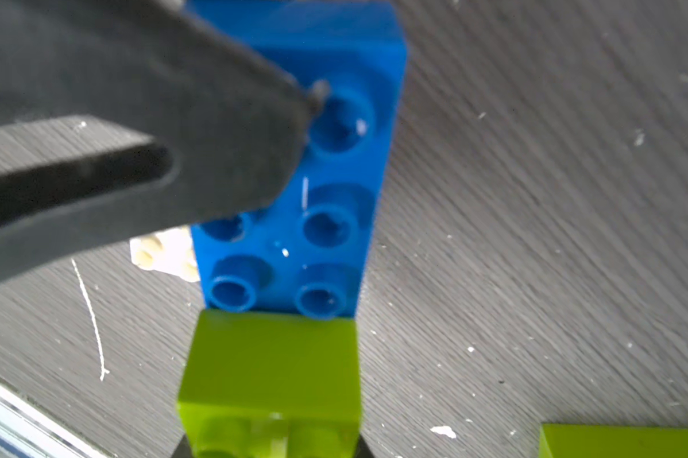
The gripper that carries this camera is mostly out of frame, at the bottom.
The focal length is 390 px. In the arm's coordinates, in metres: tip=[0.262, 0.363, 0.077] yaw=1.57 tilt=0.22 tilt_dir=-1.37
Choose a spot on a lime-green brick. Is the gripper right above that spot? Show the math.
Lime-green brick: at (273, 376)
Going straight down, the gripper lands at: (312, 451)
Gap right in the picture ≈ -0.007 m
Gap up in the picture ≈ 0.032 m
Picture right, in the arm's axes = (cos(yaw), sin(yaw)) = (cos(1.57), sin(1.57)) = (0.001, 1.000)
Picture up, in the arm's axes = (-sin(yaw), cos(yaw)) = (-1.000, 0.001)
Move = gap right × picture right + gap up × picture up = -0.007 × (0.001, 1.000) + 0.032 × (-1.000, 0.001) = (-0.032, -0.007) m
New position = tip + move = (0.262, 0.363) + (-0.032, -0.007) = (0.230, 0.356) m
Distance to move = √((-0.032)² + (-0.007)²) = 0.033 m
Lined up (within 0.02 m)? 0.033 ≥ 0.02, so no
